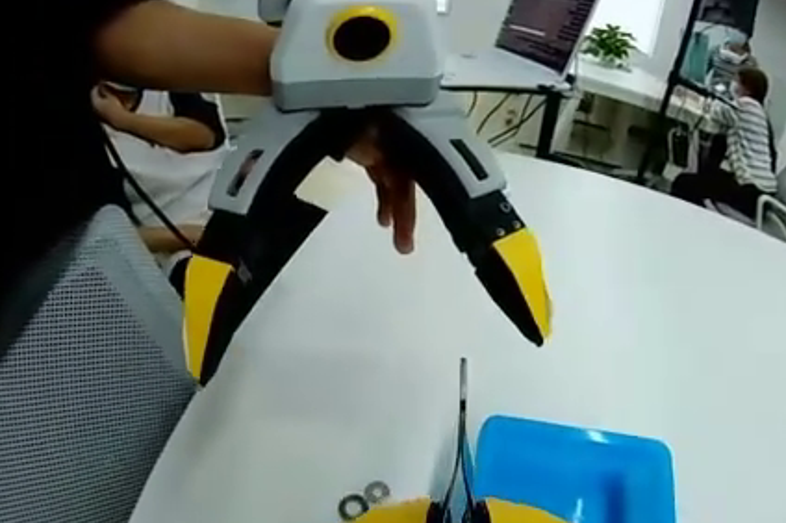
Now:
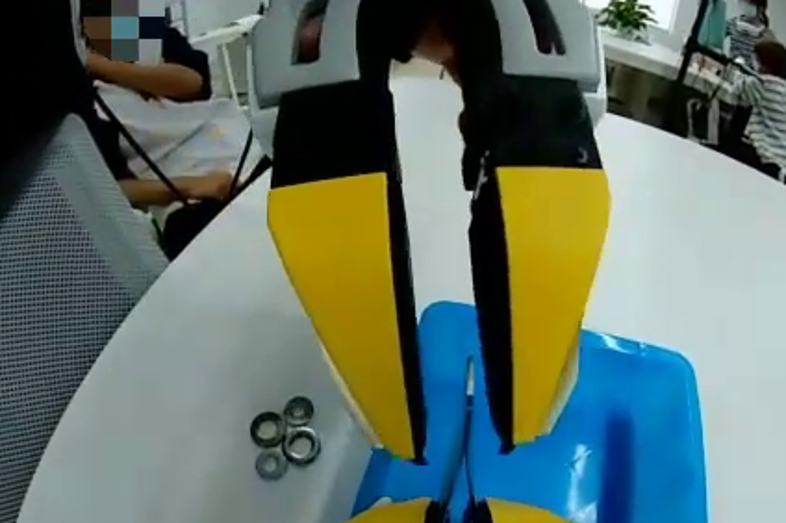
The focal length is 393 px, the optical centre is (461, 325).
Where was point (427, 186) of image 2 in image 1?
[449, 275]
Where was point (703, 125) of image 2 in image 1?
[683, 153]
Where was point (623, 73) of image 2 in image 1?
[605, 103]
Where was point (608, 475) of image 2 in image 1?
[608, 522]
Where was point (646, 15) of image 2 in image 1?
[627, 43]
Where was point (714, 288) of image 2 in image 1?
[691, 359]
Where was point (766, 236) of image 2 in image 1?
[740, 296]
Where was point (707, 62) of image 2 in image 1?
[688, 94]
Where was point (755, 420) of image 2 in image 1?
[720, 471]
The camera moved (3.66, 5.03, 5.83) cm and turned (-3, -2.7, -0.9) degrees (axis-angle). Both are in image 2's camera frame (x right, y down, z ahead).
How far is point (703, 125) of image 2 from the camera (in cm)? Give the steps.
In image 1: (683, 153)
Lens distortion: too large to triangulate
Estimated depth: about 164.1 cm
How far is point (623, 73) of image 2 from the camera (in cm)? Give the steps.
In image 1: (605, 103)
Lens distortion: too large to triangulate
Estimated depth: about 237.6 cm
